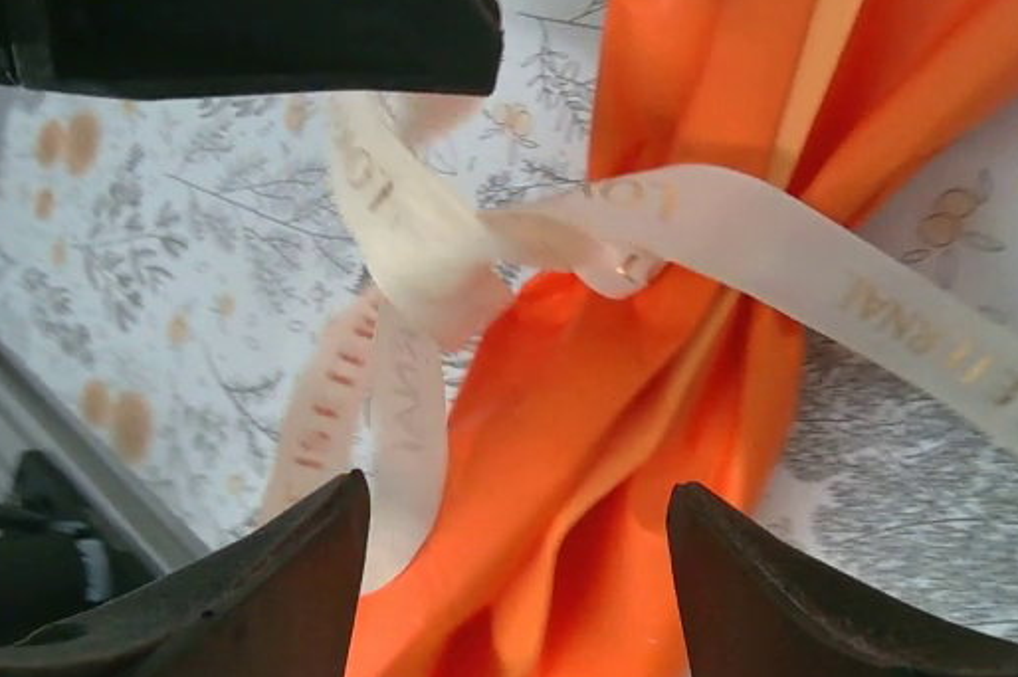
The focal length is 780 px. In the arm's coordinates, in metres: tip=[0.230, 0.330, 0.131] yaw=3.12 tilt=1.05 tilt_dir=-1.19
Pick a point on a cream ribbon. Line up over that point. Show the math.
Cream ribbon: at (721, 222)
Going straight down, the gripper lands at: (657, 483)
Gap right in the image ≈ 0.025 m
Gap up in the image ≈ 0.060 m
Image right, in the arm's axes = (cos(yaw), sin(yaw)) = (cos(3.12), sin(3.12)) = (-1.000, 0.022)
Image up, in the arm's axes = (-sin(yaw), cos(yaw)) = (-0.022, -1.000)
Move = gap right · image right + gap up · image up = 0.025 · (-1.000, 0.022) + 0.060 · (-0.022, -1.000) = (-0.026, -0.059) m
Target = tip + move = (0.230, 0.330) + (-0.026, -0.059) = (0.204, 0.271) m
Length of the move = √((-0.026)² + (-0.059)²) = 0.064 m
Lined up before moving (within 0.02 m)? 0.064 ≥ 0.02, so no
